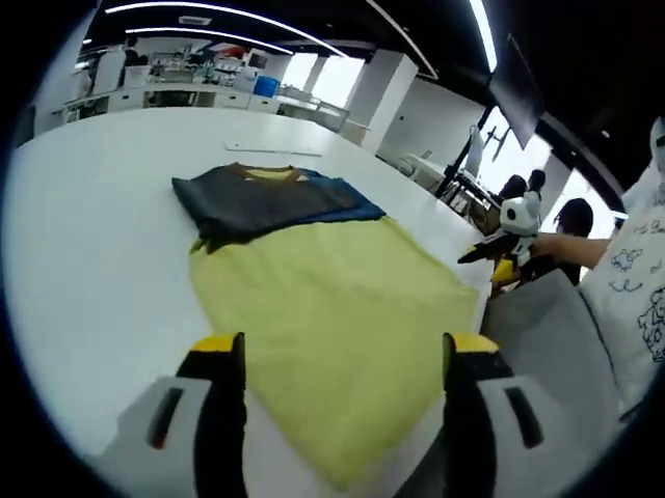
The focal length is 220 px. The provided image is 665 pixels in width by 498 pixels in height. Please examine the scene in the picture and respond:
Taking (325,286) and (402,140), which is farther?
(402,140)

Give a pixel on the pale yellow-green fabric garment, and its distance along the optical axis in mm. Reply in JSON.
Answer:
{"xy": [333, 301], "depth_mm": 211}

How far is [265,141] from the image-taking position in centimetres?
53.5

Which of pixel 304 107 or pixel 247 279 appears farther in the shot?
pixel 304 107

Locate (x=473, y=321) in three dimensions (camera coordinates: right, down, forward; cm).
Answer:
(20.4, 12.1, 28.1)

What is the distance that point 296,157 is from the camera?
523 mm

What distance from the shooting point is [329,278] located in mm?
233

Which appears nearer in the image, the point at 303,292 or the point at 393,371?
the point at 393,371

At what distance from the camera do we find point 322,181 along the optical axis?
0.435 metres

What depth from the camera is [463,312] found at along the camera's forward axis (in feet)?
0.945

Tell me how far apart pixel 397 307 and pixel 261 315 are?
0.152m

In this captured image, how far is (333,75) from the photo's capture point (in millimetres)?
4788

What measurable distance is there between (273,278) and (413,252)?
247 millimetres

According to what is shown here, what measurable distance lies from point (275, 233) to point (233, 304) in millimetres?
112

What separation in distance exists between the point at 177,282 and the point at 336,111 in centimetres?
301.4

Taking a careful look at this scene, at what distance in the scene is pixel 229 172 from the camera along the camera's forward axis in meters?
0.315

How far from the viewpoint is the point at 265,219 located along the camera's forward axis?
0.255 meters

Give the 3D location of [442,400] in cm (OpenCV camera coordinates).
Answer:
(9.9, 15.6, 15.8)

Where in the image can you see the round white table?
[92, 240]
